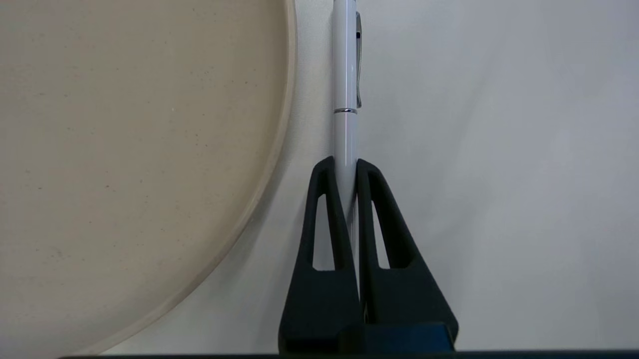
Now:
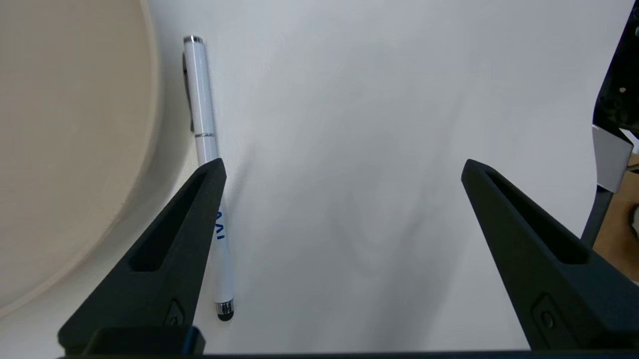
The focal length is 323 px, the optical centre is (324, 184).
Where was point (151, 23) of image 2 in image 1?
out of view
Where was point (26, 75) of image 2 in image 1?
[83, 33]
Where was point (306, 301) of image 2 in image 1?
hidden
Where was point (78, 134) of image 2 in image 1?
[144, 107]
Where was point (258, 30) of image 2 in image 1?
out of view
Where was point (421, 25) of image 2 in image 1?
out of view
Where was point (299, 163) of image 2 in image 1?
[396, 146]
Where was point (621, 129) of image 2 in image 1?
out of view
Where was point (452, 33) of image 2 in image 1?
out of view
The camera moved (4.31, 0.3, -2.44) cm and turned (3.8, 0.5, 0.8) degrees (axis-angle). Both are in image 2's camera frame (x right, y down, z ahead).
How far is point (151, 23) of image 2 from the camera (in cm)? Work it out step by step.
In image 1: out of view, so can't triangulate
Depth ≈ 13.7 cm
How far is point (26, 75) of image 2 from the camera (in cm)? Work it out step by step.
In image 1: (83, 33)
Lens distortion: small
Without the rotation = (83, 33) rotated by (-3.8, -0.5, -0.8) degrees = (83, 61)
Disparity in x = 83 - 26 = 57 px
Pixels from centre = 83 - 324 = -241 px
Depth = (focal length × move right - pixels from centre × move ahead) / disparity = (323 × 4.31 - (-241) × (-2.44)) / 57 = (1392.13 - 588.04) / 57 = 804.09 / 57 = 14.1 cm
